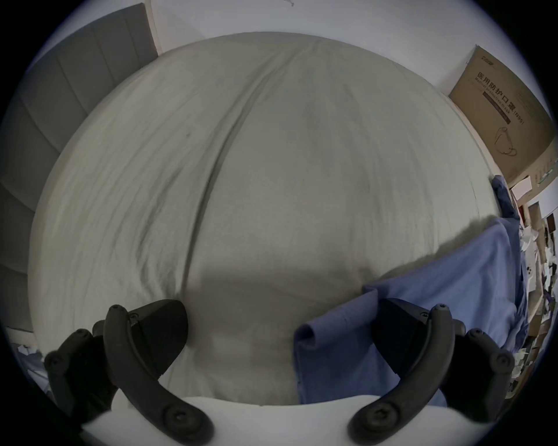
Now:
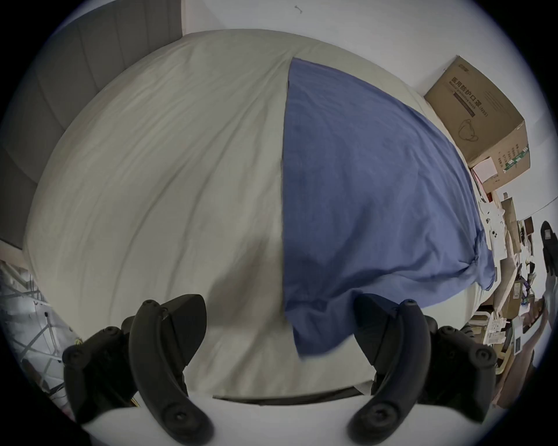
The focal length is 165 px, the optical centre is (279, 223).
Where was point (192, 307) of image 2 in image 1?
on the gripper
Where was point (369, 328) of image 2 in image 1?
on the gripper
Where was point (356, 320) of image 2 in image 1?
on the gripper
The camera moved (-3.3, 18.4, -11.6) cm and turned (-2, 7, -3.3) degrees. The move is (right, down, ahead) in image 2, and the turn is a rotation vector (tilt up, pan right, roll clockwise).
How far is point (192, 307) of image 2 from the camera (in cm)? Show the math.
Same point in image 1: it moves with the camera, so can't triangulate
Estimated depth ≈ 7.6 cm
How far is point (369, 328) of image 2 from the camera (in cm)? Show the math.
Same point in image 1: it moves with the camera, so can't triangulate
Estimated depth ≈ 7.3 cm
